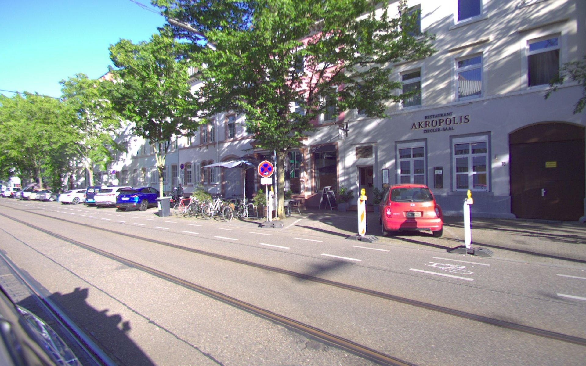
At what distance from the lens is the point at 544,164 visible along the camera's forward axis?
11.2 metres

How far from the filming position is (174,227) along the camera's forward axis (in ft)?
34.4

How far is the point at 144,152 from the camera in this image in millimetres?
33052

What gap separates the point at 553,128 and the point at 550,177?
5.65 ft

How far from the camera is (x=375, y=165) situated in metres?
17.7

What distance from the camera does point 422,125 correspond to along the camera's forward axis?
13840mm

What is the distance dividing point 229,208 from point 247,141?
29.2 ft

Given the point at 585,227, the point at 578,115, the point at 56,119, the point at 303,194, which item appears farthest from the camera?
the point at 56,119

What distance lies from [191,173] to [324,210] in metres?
15.5

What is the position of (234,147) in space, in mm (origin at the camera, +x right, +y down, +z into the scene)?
(-4000, -2477, 22638)

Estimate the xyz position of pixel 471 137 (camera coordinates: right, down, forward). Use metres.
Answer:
(7.59, -1.79, 12.62)

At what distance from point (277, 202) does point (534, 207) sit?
9836 mm

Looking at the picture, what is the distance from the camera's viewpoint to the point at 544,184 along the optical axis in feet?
36.7

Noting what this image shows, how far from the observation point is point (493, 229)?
8.72 m

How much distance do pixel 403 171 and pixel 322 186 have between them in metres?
5.45

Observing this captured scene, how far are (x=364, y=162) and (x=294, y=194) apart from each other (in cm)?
472

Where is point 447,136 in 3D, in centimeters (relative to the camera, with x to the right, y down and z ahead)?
(686, -193, 1316)

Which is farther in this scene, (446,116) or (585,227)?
(446,116)

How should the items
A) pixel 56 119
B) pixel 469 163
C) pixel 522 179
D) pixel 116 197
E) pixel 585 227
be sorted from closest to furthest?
pixel 585 227
pixel 522 179
pixel 469 163
pixel 116 197
pixel 56 119

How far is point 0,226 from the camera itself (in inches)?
442

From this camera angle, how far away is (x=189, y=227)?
10.4m

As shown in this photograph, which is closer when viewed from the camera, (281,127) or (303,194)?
(281,127)

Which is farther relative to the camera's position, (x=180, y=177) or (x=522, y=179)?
(x=180, y=177)
